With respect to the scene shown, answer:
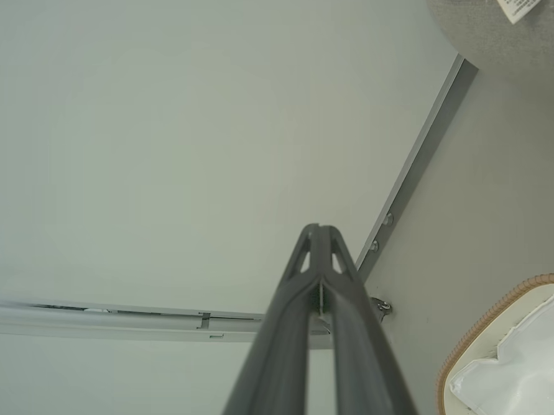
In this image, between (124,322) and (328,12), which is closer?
(328,12)

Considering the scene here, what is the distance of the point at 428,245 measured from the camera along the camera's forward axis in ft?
2.32

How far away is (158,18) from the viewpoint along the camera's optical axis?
0.57 m

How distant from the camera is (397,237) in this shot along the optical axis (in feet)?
2.75

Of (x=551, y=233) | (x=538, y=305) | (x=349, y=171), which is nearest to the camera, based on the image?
(x=538, y=305)

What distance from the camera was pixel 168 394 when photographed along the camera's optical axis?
77.8cm

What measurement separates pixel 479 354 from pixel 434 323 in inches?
10.51

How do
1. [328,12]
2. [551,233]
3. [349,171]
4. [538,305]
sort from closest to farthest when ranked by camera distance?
[538,305], [551,233], [328,12], [349,171]

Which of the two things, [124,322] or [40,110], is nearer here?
[40,110]

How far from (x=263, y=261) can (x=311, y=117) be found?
0.40 metres

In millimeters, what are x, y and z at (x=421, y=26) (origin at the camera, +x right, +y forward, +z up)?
(273, 574, 342)

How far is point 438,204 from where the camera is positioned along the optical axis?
2.296 feet

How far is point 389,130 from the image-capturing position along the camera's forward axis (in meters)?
0.68

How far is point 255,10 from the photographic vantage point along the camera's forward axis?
1.868 ft

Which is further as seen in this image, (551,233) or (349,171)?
(349,171)

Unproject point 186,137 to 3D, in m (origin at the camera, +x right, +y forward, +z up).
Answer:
(-0.183, 0.671, 0.143)

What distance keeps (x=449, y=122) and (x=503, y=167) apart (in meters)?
0.21

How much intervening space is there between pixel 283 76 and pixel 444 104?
1.189ft

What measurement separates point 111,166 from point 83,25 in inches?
10.02

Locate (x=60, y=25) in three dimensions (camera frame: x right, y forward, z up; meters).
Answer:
(-0.360, 0.561, 0.303)

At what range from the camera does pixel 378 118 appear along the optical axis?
664mm

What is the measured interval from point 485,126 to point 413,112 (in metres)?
0.15

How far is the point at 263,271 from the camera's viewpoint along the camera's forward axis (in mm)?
857
